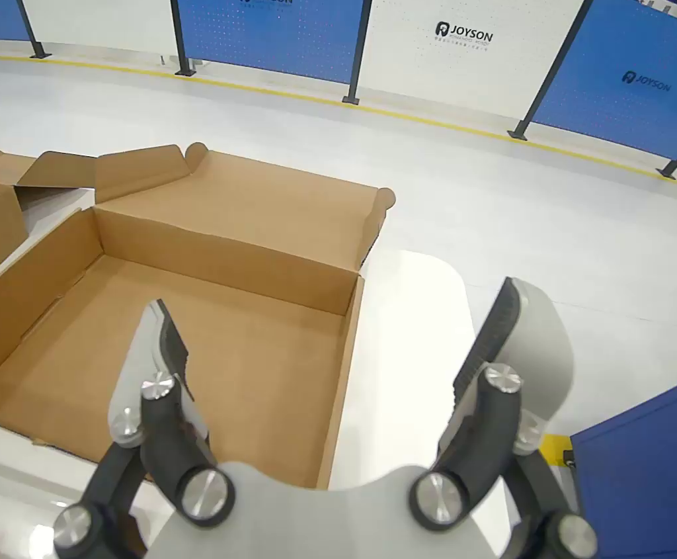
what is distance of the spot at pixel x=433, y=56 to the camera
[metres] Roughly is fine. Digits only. 2.51
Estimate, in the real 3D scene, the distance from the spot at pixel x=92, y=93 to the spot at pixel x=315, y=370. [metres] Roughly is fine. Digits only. 3.14
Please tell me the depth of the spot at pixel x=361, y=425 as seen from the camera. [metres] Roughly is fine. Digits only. 0.30
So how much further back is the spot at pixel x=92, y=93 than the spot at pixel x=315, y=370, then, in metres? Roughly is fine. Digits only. 1.94
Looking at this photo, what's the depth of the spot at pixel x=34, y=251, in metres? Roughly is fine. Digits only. 0.27
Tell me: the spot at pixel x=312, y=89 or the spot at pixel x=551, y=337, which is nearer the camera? spot at pixel x=551, y=337
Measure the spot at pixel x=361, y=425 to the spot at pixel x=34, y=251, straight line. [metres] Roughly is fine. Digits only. 0.35
